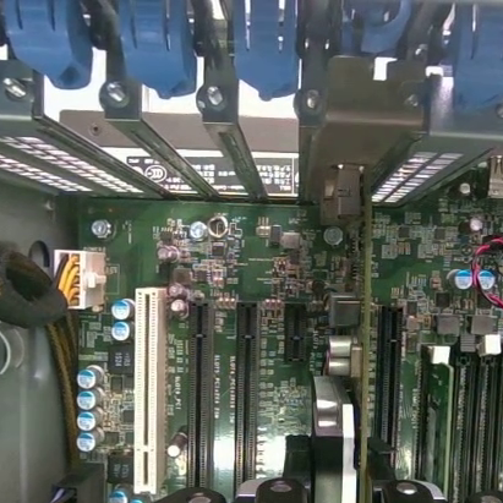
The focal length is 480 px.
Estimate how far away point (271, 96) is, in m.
0.095
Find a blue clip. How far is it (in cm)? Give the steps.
Position in the image: (156, 48)
Edge pixels: (124, 52), (192, 43)
Apparent size = √((192 − 124)² + (52 − 43)²) = 69 px
Real size ≈ 1.2 cm
Depth = focal length × real size ÷ apparent size = 480 × 1.2 ÷ 69 = 8.3 cm
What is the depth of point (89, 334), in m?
0.209
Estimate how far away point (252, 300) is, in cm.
21.1
